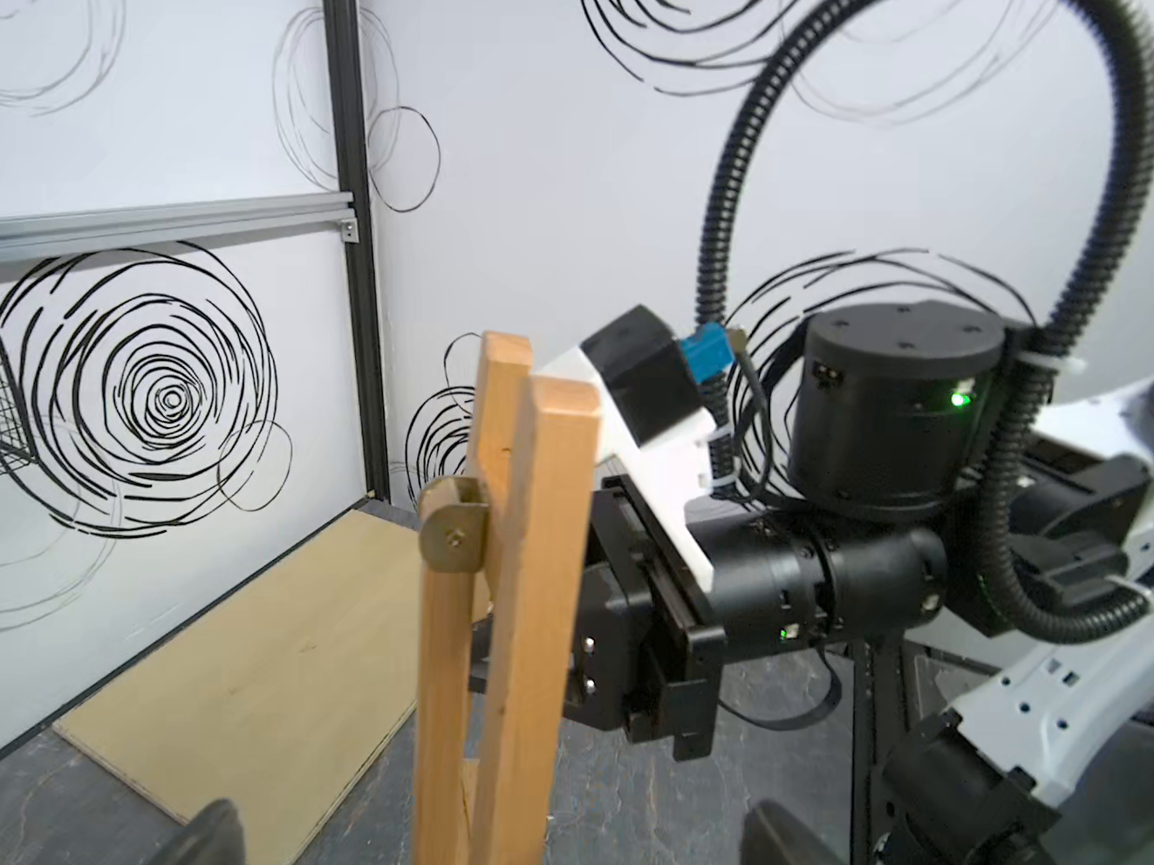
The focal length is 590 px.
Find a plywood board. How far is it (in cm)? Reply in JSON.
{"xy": [259, 712], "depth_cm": 59.0}
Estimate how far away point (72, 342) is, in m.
0.568
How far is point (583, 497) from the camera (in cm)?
7.3
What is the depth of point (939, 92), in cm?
49.9
